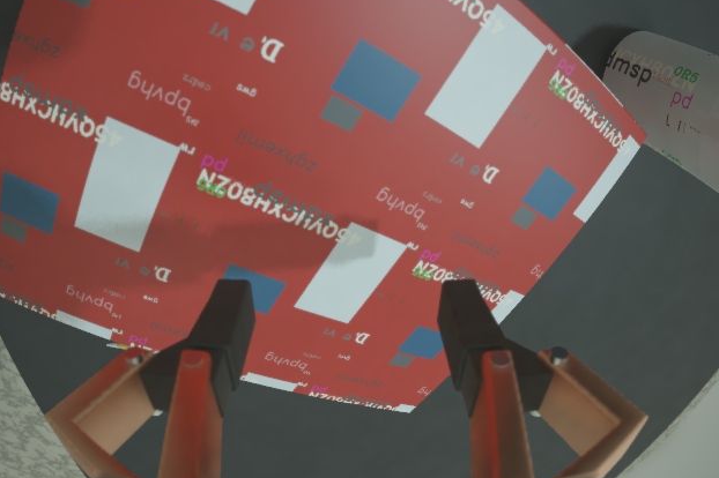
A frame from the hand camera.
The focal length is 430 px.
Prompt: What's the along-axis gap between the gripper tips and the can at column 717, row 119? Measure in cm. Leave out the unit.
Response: 4.5

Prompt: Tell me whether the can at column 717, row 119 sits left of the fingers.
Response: No

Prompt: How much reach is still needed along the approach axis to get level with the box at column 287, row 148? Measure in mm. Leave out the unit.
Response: 29

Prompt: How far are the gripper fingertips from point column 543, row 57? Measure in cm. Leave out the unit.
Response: 10.5

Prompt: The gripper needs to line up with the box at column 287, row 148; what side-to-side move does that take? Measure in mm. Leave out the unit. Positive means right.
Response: -19

